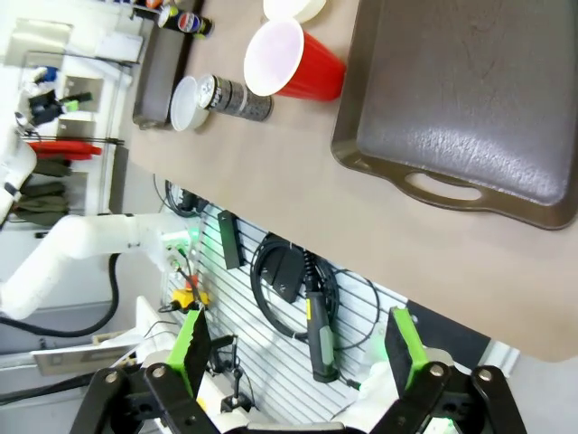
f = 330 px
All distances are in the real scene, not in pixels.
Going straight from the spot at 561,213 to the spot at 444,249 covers 132 millimetres.
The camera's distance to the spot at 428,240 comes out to 336 millimetres.
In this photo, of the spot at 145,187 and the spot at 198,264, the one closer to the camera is the spot at 198,264.
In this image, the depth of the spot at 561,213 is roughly 224 millimetres.
